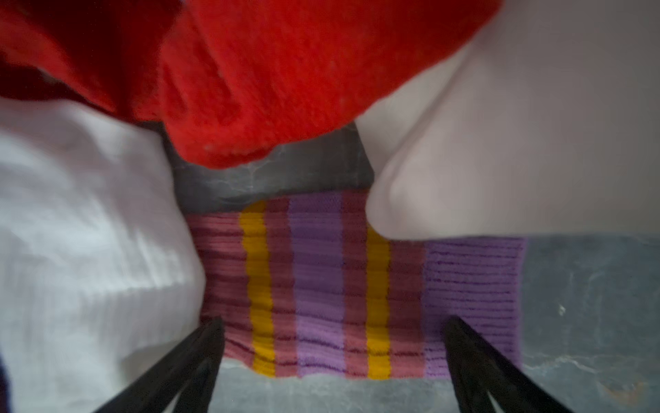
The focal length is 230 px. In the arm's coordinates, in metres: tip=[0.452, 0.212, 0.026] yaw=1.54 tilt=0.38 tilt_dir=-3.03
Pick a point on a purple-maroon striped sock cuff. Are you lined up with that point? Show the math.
Purple-maroon striped sock cuff: pixel (357, 285)
Where the gripper would land: (333, 326)
Error right in the image ≈ 0.010 m
Error up in the image ≈ 0.016 m
Image right, in the arm's axes = (cos(yaw), sin(yaw)) = (cos(1.54), sin(1.54)) = (0.031, 1.000)
Image up, in the arm's axes = (-sin(yaw), cos(yaw)) = (-1.000, 0.031)
Move = error right * image right + error up * image up = 0.010 * (0.031, 1.000) + 0.016 * (-1.000, 0.031) = (-0.016, 0.010) m
Target = tip + move = (0.452, 0.212) + (-0.016, 0.010) = (0.436, 0.222) m
Length of the move = sqrt((-0.016)^2 + 0.010^2) = 0.019 m
Lined up (within 0.02 m)? 0.019 < 0.02, so yes
